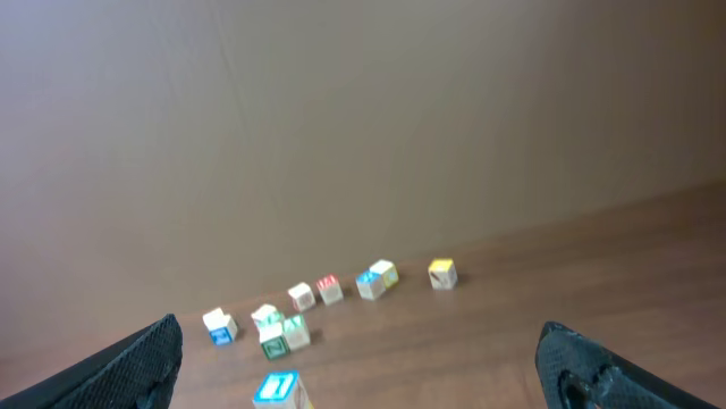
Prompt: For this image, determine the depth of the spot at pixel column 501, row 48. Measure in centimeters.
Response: 54.6 cm.

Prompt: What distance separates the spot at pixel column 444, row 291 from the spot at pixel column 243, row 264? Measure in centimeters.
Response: 37.1 cm.

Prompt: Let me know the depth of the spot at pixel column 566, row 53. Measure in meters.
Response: 0.544 m.

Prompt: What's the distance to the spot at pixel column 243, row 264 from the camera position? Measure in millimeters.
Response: 680 mm.

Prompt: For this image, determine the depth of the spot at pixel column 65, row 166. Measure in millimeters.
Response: 642 mm.

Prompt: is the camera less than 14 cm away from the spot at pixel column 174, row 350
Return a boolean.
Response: True

